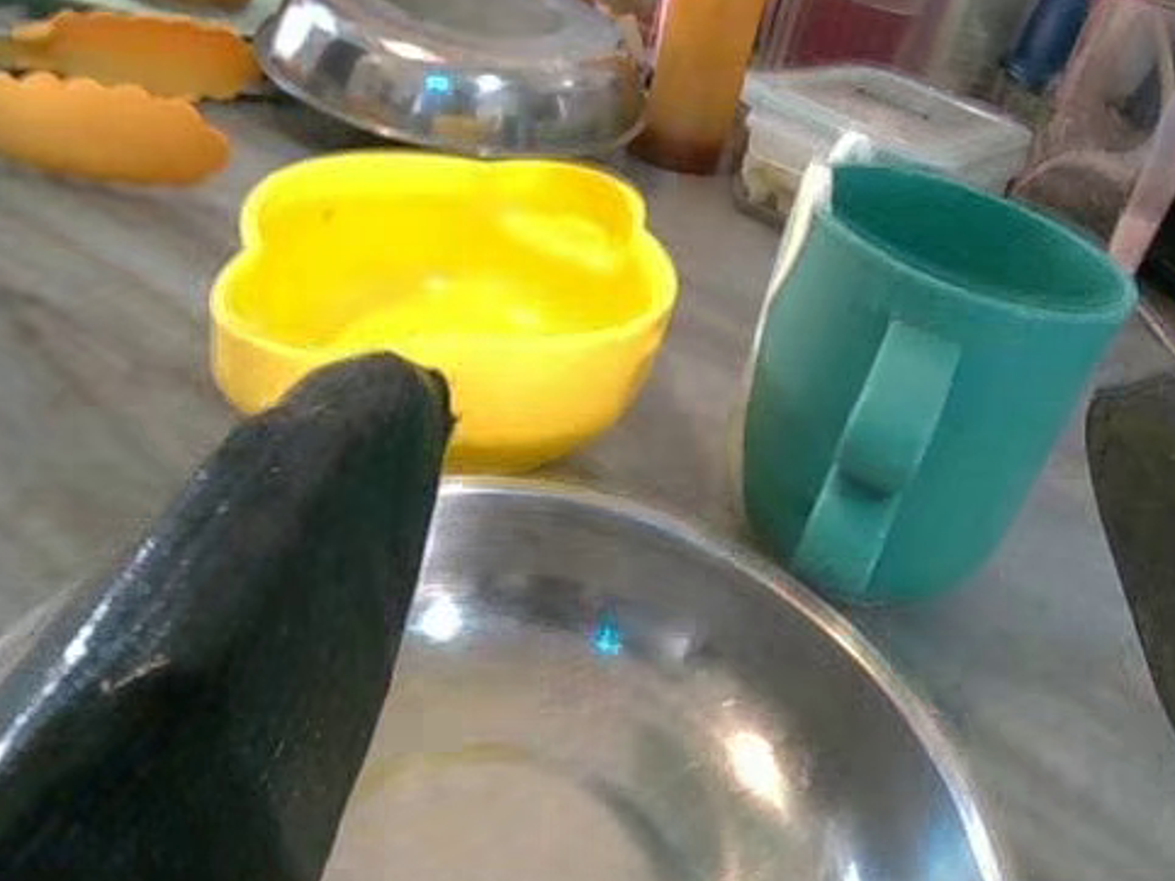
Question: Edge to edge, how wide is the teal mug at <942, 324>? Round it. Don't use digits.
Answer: Seven centimetres

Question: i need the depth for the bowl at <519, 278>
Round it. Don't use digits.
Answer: Twenty-nine centimetres

